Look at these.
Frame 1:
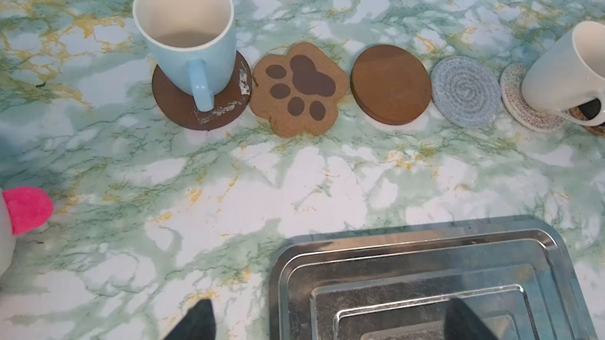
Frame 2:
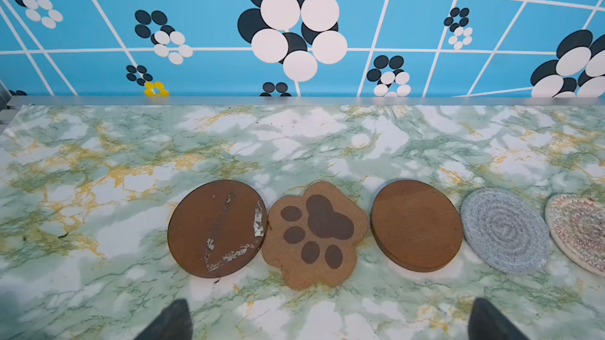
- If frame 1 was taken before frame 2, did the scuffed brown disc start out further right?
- Yes
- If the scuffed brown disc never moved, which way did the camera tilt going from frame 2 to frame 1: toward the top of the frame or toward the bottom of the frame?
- Toward the bottom of the frame
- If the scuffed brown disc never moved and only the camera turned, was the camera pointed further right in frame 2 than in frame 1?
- Yes
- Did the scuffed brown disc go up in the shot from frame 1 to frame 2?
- No
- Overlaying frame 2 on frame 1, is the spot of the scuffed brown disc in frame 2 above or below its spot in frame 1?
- Below
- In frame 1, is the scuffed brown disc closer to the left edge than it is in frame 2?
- No
